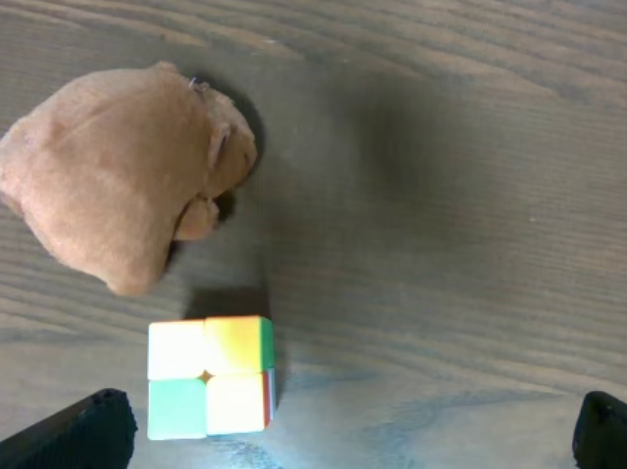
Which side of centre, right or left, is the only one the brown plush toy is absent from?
right
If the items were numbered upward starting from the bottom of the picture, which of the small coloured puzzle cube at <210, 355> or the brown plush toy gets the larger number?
the brown plush toy
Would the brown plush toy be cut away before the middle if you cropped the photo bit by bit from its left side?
yes
